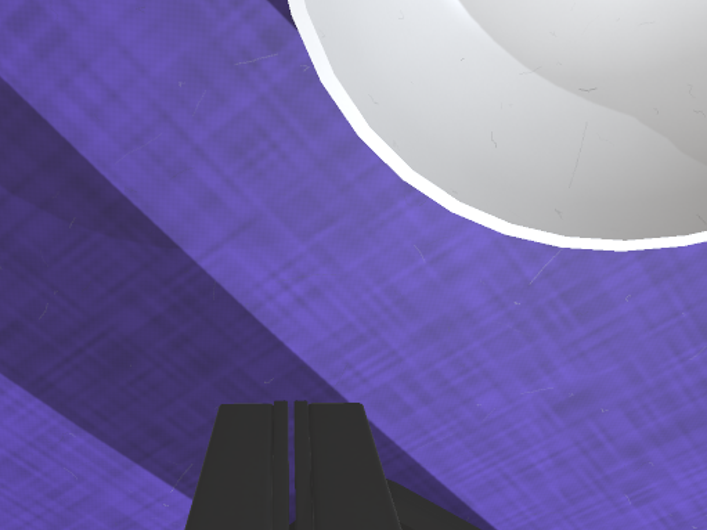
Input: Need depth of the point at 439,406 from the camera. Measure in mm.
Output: 269 millimetres
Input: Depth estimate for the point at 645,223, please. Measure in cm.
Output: 17.7 centimetres
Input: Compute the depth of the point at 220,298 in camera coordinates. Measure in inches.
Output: 9.0 inches
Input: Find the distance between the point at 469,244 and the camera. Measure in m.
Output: 0.228 metres
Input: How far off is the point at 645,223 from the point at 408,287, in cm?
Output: 7.9 centimetres
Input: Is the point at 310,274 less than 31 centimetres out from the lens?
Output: yes
